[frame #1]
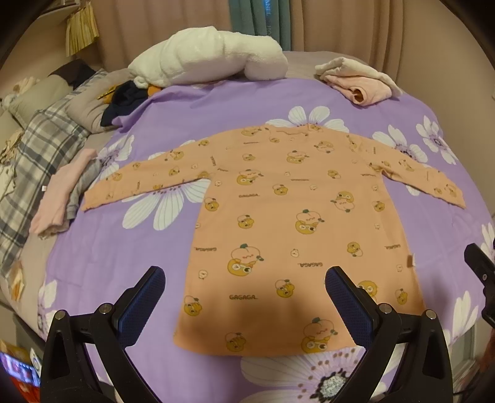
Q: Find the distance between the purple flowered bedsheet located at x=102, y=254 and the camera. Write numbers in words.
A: Twenty-eight centimetres.
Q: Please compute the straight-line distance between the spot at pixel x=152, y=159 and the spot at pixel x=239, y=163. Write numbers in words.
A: Twenty-two centimetres.
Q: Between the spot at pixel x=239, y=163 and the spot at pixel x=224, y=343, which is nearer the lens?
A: The spot at pixel x=224, y=343.
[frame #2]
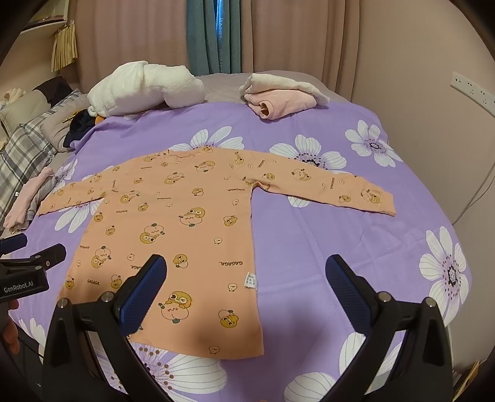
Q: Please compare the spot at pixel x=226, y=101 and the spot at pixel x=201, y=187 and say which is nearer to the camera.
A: The spot at pixel x=201, y=187.
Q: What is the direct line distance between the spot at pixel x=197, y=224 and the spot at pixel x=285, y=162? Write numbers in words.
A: Twenty-six centimetres.
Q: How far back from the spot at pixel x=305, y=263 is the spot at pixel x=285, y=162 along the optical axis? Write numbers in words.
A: Seventeen centimetres.
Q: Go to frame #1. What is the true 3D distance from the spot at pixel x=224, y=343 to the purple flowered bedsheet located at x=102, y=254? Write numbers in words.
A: Twenty-seven centimetres.
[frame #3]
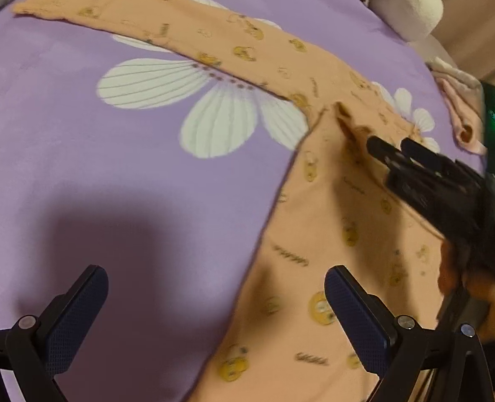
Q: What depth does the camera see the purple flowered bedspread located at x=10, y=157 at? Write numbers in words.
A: Eleven centimetres.
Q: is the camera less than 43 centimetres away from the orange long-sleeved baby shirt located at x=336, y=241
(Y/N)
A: Y.
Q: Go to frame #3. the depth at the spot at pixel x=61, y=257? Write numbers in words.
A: Twelve centimetres.
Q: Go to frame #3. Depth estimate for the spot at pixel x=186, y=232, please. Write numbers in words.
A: Sixteen centimetres.
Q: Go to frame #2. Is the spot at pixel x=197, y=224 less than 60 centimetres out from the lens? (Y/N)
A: Y.
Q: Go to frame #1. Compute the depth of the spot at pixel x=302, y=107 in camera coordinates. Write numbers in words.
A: Forty-nine centimetres.
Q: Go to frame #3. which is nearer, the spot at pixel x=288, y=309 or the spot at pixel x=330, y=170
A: The spot at pixel x=288, y=309.
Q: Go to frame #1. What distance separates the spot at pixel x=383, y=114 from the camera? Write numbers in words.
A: Forty-four centimetres.
